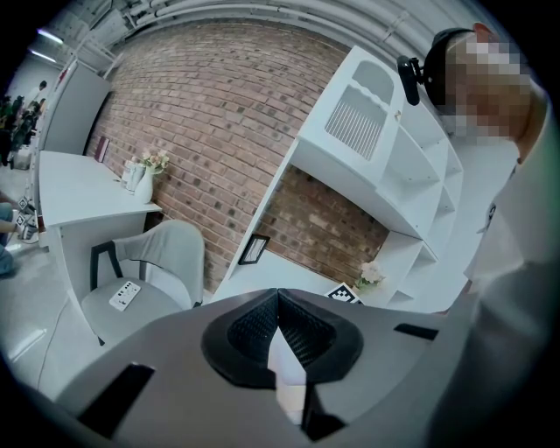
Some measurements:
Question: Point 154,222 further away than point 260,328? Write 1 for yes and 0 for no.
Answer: 1

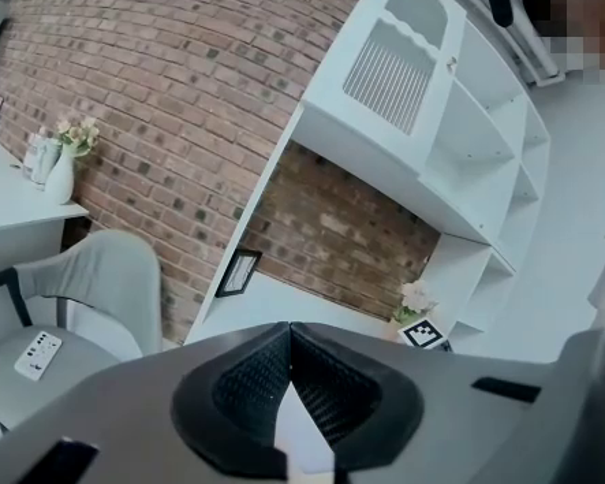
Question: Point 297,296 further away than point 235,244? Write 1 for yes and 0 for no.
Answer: 1

